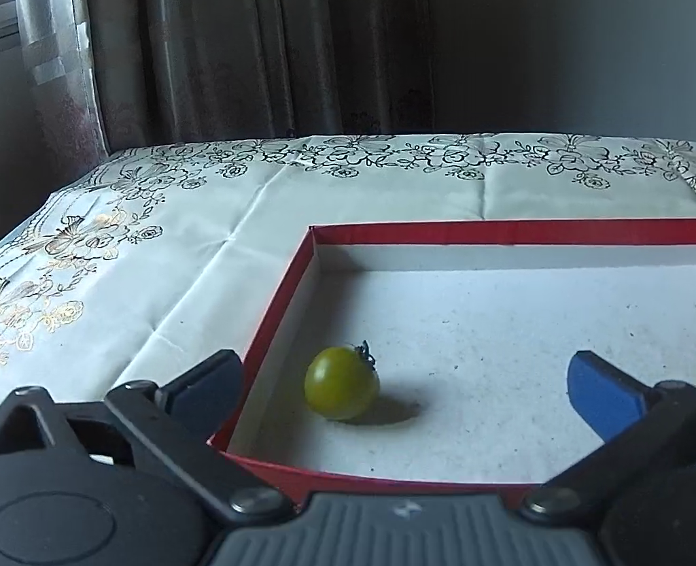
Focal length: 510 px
Estimate the distance from the camera to the shallow red cardboard tray at (516, 230). In cm, please. Answer: Depth: 31.3 centimeters.
Estimate the distance from the camera to pixel (514, 83). In cm, please. Answer: Depth: 106.8 centimeters.
Estimate the distance from the camera to pixel (141, 52). In cm, please. Answer: Depth: 62.6 centimeters.
Estimate the distance from the camera to the small green tomato at (341, 382). In cm, please. Answer: Depth: 22.6 centimeters.
Estimate the distance from the camera to pixel (189, 60). In cm, please. Answer: Depth: 66.4 centimeters.
Estimate the distance from the camera to pixel (654, 263). In cm, please. Answer: Depth: 29.7 centimeters.
